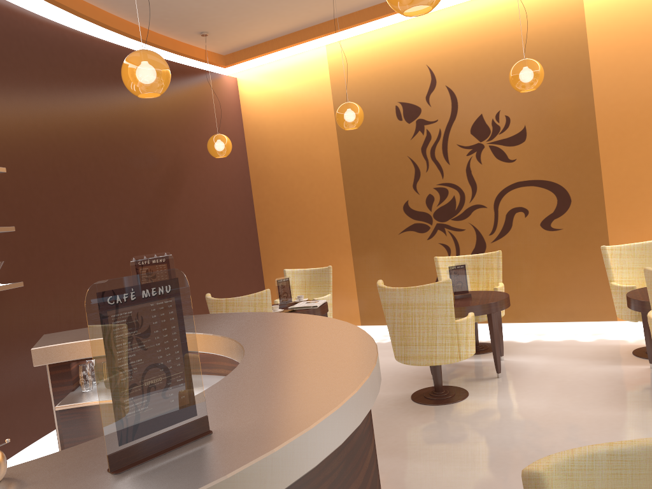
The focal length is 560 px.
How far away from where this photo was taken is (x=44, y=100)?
5175mm

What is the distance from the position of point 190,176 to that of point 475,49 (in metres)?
3.78

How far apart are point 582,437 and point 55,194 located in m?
4.71

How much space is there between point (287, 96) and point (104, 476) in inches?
280

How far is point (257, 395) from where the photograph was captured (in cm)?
165

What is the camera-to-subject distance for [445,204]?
6.89 metres

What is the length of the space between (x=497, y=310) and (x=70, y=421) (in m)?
3.52

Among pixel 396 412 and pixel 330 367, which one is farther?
pixel 396 412

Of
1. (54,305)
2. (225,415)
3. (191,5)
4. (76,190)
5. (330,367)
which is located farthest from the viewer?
(191,5)

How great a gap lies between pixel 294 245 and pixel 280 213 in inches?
19.9

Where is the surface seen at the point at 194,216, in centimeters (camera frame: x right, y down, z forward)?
(-167, -36, 718)

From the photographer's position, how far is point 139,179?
636 centimetres

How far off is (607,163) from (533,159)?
749 millimetres

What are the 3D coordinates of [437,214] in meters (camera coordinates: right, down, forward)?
(1.38, -0.36, 6.95)

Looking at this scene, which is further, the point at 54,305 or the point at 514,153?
the point at 514,153

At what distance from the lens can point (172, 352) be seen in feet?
4.41

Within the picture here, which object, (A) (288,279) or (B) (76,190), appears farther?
(A) (288,279)

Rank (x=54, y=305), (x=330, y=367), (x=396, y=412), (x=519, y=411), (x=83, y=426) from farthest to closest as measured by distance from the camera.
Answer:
(x=54, y=305) → (x=396, y=412) → (x=519, y=411) → (x=83, y=426) → (x=330, y=367)

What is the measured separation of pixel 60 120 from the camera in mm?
5341

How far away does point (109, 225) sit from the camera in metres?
5.85

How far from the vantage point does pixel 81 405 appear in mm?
2864

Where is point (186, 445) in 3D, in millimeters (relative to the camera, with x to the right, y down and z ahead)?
(-328, 472, 1327)

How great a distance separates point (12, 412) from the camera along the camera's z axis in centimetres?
435
